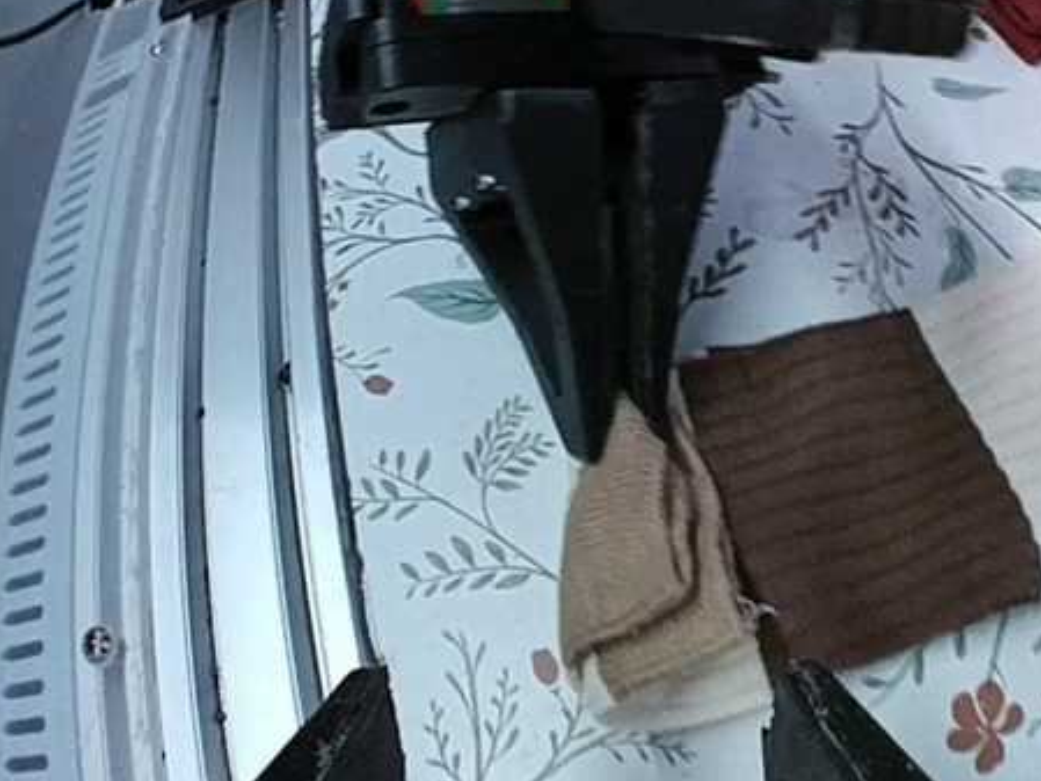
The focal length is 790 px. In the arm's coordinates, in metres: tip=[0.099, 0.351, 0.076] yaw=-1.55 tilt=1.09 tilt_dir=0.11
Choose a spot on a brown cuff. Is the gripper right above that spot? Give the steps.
Brown cuff: pixel (877, 517)
Where the gripper would land: (643, 740)
Gap right in the image ≈ 0.053 m
Gap up in the image ≈ 0.039 m
Image right, in the arm's axes = (cos(yaw), sin(yaw)) = (cos(-1.55), sin(-1.55)) = (0.021, -1.000)
Image up, in the arm's axes = (-sin(yaw), cos(yaw)) = (1.000, 0.021)
Move = gap right · image right + gap up · image up = 0.053 · (0.021, -1.000) + 0.039 · (1.000, 0.021) = (0.040, -0.052) m
Target = tip + move = (0.099, 0.351) + (0.040, -0.052) = (0.139, 0.299) m
Length of the move = √(0.040² + (-0.052)²) = 0.066 m
Lined up (within 0.02 m)? 0.066 ≥ 0.02, so no
